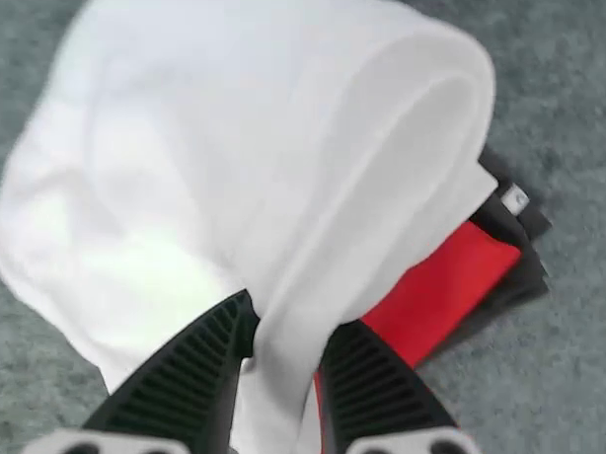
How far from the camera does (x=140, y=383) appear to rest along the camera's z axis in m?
0.088

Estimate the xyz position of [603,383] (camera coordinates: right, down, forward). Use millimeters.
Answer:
(168, 87, 244)

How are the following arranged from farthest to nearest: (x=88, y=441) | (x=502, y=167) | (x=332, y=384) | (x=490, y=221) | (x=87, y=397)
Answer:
(x=87, y=397) → (x=502, y=167) → (x=490, y=221) → (x=332, y=384) → (x=88, y=441)

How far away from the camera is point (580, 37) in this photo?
0.714 ft

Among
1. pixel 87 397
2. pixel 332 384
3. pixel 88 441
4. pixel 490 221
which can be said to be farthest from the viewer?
pixel 87 397

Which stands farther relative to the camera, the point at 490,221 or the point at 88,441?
the point at 490,221

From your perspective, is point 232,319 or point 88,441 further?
point 232,319

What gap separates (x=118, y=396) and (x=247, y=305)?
0.149 ft

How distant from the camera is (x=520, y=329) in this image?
0.795ft

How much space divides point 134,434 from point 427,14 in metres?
0.221

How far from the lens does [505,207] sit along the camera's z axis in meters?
0.209

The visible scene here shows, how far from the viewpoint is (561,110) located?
0.223 meters

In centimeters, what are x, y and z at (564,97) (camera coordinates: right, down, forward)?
(13.1, -6.5, 22.2)

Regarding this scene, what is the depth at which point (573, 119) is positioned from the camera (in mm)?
223

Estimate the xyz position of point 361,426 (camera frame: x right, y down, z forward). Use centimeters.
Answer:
(1.1, 3.8, 8.4)

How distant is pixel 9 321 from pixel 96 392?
64 mm

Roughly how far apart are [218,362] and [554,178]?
20.4cm

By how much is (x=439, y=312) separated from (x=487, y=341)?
59 millimetres

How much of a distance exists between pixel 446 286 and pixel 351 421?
0.132m

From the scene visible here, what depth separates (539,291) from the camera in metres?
0.206

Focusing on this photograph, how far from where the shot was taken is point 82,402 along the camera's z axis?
0.265 meters

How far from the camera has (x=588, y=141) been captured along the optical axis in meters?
0.224

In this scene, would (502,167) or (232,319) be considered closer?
(232,319)
